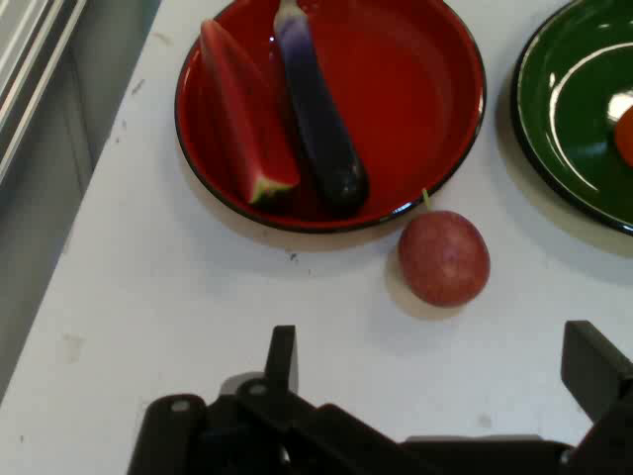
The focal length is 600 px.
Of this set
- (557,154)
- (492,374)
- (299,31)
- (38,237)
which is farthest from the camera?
(38,237)

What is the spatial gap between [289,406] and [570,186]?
37.0 cm

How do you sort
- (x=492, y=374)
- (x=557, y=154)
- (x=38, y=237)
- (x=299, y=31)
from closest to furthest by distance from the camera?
1. (x=492, y=374)
2. (x=557, y=154)
3. (x=299, y=31)
4. (x=38, y=237)

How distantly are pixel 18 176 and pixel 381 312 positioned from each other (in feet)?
1.663

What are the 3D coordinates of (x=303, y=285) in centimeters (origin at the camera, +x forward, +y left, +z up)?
(45.1, 1.1, -3.7)

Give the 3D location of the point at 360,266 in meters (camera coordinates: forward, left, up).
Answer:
(0.451, -0.033, -0.023)

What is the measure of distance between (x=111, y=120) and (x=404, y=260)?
2.094 ft

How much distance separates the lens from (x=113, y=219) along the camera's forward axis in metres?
0.493

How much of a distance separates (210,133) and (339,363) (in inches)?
8.56

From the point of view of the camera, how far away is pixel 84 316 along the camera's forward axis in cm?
46.3

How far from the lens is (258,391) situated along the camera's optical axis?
128mm

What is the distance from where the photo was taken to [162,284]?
0.465 meters

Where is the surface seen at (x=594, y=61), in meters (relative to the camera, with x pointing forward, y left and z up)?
(0.484, -0.222, 0.140)

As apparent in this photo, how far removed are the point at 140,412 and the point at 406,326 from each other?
199mm

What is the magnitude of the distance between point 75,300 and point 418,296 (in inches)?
10.41

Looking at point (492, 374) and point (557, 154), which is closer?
point (492, 374)

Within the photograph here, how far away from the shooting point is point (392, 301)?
17.24 inches

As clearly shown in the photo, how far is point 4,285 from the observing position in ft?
2.431

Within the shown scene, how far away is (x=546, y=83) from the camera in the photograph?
47.2 cm

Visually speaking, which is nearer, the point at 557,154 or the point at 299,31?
the point at 557,154

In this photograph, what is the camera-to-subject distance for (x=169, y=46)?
0.556m

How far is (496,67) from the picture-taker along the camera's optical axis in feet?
1.652
